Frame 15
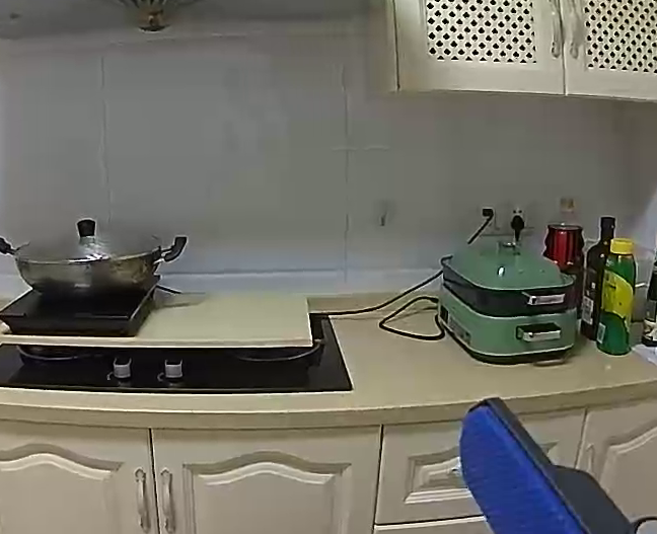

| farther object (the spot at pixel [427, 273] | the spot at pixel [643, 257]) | the spot at pixel [427, 273] |
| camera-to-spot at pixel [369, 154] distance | 1.5 meters |
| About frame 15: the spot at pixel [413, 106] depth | 1.5 meters |
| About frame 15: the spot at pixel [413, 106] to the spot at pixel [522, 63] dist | 0.4 meters |
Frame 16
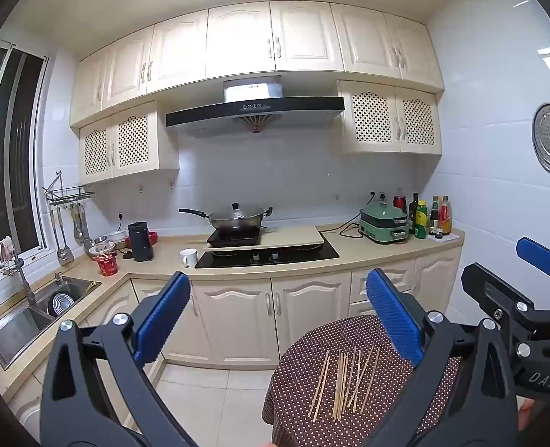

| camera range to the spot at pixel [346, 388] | 0.4 meters |
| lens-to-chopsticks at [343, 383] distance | 0.4 meters |
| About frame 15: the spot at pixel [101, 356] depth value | 1.2 meters |
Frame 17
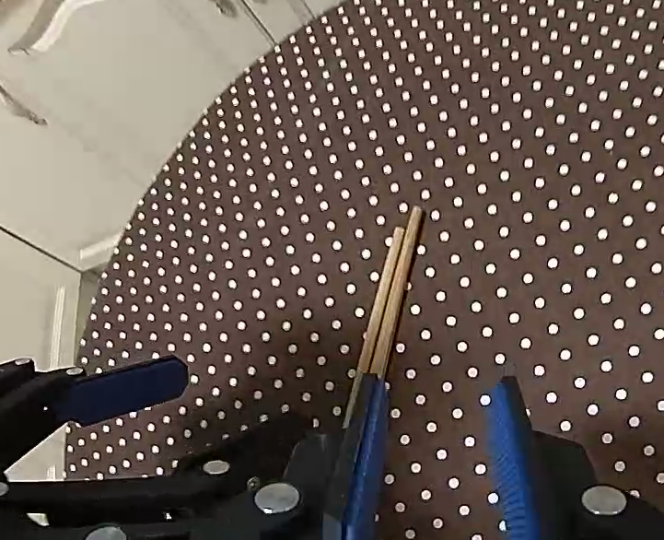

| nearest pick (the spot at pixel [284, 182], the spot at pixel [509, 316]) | the spot at pixel [509, 316] |
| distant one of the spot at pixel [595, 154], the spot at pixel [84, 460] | the spot at pixel [84, 460] |
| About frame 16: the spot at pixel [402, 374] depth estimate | 0.4 meters |
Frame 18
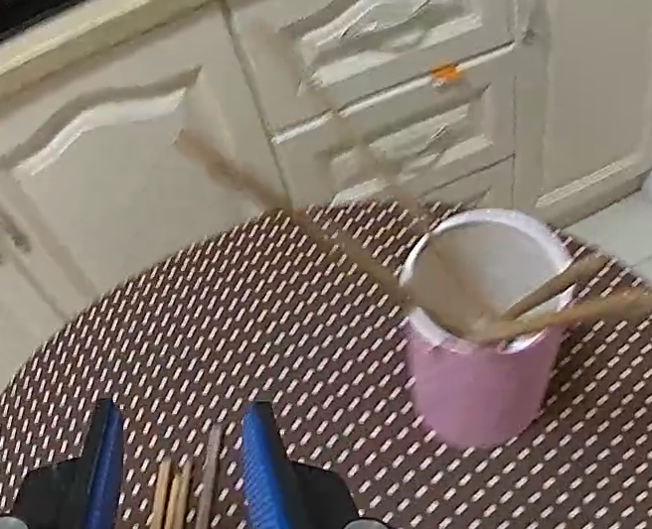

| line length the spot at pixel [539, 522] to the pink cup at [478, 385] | 0.1 meters |
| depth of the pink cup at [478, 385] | 0.3 meters |
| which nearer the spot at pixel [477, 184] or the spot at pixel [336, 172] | the spot at pixel [336, 172] |
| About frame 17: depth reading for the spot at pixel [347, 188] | 0.3 meters |
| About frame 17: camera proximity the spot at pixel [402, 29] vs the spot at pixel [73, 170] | the spot at pixel [402, 29] |
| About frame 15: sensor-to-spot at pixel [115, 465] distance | 1.0 meters |
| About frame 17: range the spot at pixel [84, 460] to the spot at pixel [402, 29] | 0.3 meters |
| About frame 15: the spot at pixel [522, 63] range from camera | 1.2 meters |
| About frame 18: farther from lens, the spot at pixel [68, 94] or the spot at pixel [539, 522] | the spot at pixel [68, 94] |
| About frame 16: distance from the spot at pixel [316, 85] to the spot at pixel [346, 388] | 1.4 meters |
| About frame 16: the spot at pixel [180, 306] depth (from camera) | 0.1 meters |
